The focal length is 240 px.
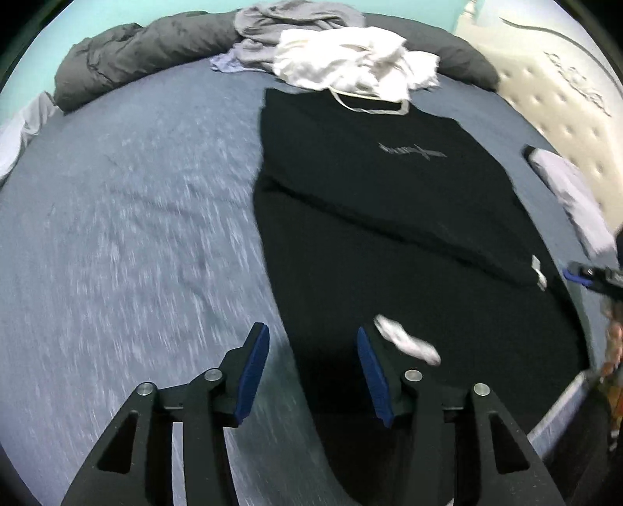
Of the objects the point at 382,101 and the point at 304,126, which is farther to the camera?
the point at 382,101

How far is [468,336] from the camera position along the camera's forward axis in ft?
0.626

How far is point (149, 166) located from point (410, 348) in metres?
0.358

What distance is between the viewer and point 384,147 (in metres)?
0.295

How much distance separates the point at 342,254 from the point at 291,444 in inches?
6.49

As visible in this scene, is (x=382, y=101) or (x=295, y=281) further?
(x=382, y=101)

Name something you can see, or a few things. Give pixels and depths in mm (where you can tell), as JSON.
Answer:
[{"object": "black T-shirt", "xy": [389, 217], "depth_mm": 237}, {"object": "tufted headboard", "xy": [564, 97]}, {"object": "dark grey duvet", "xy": [148, 54]}, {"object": "grey garment", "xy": [280, 23]}, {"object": "blue-grey bed sheet", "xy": [136, 233], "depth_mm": 196}, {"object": "crumpled white garment", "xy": [358, 62], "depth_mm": 336}]

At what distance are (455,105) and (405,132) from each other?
39.8 centimetres

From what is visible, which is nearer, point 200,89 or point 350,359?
point 350,359

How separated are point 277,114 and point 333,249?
8.75 inches

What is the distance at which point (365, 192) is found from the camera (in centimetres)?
24.7

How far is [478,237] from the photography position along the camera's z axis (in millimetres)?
245

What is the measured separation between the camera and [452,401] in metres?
0.063

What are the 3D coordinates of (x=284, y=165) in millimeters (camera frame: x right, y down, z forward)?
(-30, -108, 242)

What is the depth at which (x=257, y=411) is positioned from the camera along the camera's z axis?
0.154 metres

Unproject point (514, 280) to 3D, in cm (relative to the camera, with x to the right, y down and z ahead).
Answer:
(25.9, 1.8, 22.6)

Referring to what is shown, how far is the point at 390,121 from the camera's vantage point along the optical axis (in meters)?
0.338

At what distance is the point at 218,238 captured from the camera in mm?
208
